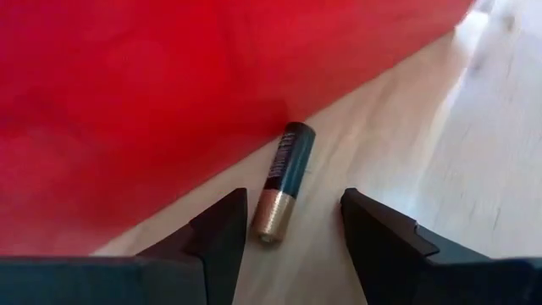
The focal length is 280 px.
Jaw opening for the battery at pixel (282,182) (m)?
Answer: ~0.013 m
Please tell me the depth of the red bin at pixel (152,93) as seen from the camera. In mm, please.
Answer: ~65 mm
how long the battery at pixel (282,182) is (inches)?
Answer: ~1.9 in
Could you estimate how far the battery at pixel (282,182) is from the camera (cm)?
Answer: ~10.2 cm
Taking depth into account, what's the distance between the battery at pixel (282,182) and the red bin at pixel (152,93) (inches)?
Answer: ~2.2 in
